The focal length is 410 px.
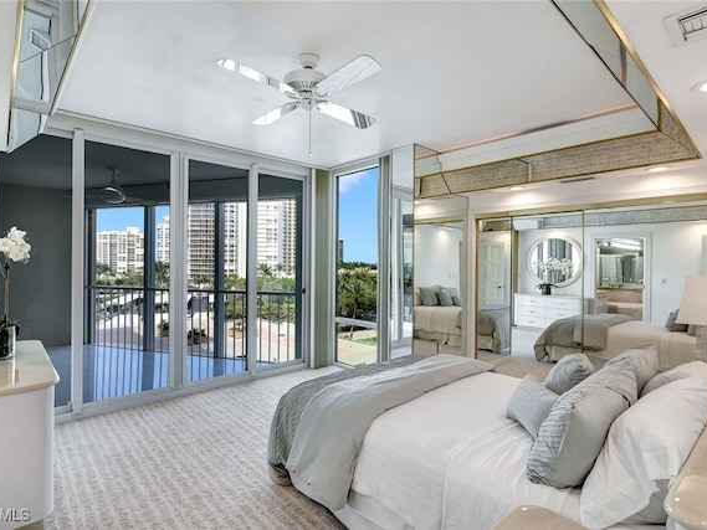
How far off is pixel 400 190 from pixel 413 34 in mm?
2351

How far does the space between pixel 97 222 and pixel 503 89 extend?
361 cm

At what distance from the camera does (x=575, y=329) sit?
387 cm

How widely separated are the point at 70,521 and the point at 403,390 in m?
1.90

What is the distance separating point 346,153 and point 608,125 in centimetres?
249

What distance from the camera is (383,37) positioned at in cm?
227

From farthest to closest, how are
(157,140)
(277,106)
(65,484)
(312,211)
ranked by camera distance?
(312,211) > (157,140) > (277,106) > (65,484)

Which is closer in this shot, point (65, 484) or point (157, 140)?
point (65, 484)

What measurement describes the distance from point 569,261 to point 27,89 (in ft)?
13.8

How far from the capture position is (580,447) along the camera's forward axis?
1.50m

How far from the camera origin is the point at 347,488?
1981 millimetres

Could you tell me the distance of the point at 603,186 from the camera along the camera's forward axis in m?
3.70

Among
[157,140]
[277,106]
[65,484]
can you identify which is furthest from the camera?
[157,140]

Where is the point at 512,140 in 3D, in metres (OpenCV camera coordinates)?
(1.47, -1.15, 3.89)

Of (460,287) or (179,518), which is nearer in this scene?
(179,518)

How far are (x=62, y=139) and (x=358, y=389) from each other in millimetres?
3315

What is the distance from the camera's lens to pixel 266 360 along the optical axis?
513cm

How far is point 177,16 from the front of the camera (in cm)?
208

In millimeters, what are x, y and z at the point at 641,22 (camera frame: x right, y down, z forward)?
(963, -811, 1417)

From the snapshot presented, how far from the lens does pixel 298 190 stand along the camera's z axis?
17.7 ft

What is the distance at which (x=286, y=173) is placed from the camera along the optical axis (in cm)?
519

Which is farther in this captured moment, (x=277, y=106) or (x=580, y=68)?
(x=277, y=106)

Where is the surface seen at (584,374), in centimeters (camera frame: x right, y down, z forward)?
(114, 54, 209)
